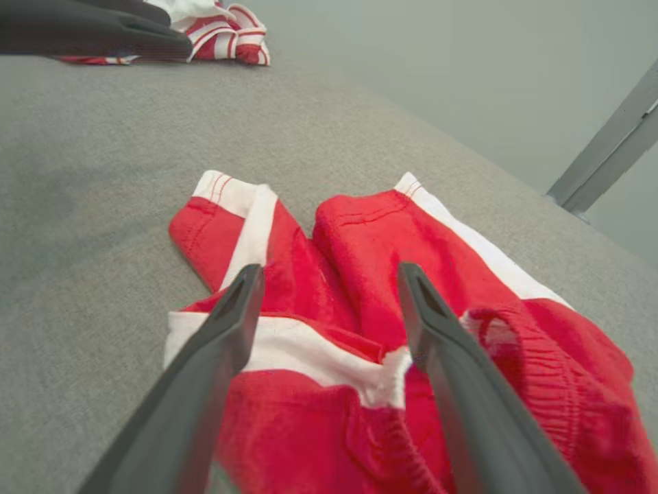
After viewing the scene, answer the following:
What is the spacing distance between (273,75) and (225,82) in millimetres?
58

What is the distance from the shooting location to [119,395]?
5.17 inches

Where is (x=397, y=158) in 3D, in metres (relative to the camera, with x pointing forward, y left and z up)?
(0.293, -0.059, 0.076)

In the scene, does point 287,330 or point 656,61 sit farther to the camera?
point 656,61

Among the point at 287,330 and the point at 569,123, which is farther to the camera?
the point at 569,123

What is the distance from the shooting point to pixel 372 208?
0.216 metres

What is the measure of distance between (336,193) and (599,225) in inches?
20.85

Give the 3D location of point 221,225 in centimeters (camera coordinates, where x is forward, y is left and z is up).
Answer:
(19.3, 6.1, 1.2)

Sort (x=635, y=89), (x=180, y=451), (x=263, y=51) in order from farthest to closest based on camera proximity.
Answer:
(x=635, y=89) > (x=263, y=51) > (x=180, y=451)

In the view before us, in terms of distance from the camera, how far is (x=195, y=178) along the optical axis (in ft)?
0.731

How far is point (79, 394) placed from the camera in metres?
0.131

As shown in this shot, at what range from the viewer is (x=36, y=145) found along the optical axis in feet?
0.712

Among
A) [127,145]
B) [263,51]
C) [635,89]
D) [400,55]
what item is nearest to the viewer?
[127,145]

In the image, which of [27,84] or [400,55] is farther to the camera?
[400,55]

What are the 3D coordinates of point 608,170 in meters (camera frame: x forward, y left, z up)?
(0.506, -0.418, 0.114)

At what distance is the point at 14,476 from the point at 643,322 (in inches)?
13.84

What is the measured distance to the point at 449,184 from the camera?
287 mm

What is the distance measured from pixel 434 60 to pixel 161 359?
62.9 cm

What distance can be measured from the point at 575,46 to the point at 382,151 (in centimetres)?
38.7

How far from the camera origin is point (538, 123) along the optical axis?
53.2 centimetres

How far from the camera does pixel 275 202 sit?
0.203m

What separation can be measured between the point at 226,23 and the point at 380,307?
1.046ft

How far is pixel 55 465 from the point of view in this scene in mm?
114
